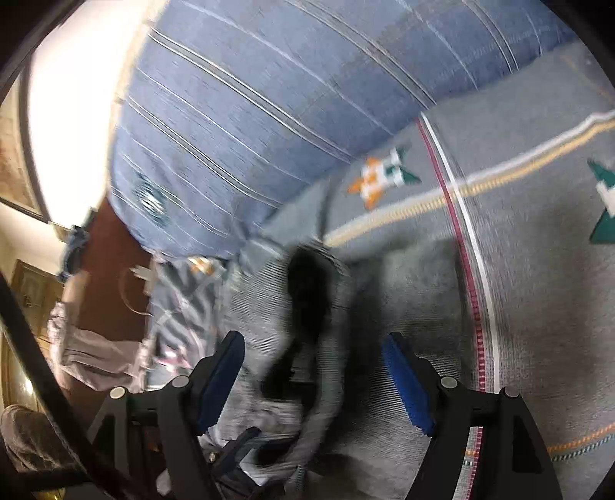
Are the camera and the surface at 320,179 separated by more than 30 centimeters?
Yes

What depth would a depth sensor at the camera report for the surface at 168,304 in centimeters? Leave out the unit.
61.3

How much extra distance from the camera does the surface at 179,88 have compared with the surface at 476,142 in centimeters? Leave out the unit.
11.0

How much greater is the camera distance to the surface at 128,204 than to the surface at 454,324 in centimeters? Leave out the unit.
41.0

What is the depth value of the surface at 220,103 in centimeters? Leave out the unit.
30.2

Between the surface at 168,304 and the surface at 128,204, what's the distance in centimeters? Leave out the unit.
34.5

